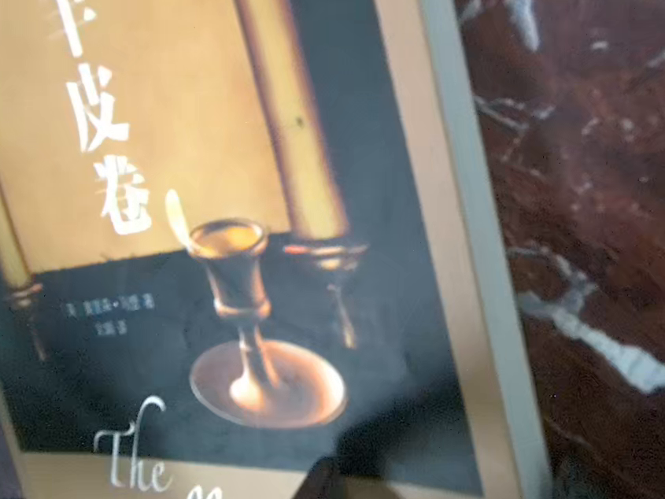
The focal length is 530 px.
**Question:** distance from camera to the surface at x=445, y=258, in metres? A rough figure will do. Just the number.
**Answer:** 0.08

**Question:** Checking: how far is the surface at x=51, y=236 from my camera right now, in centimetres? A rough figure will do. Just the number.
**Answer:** 14

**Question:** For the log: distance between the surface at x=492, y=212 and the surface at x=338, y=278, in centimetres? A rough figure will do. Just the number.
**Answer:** 3

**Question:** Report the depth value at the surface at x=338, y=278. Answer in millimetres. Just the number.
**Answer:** 93

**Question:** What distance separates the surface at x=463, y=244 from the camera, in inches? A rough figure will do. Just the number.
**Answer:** 3

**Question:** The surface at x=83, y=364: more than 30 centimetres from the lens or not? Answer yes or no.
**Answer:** no

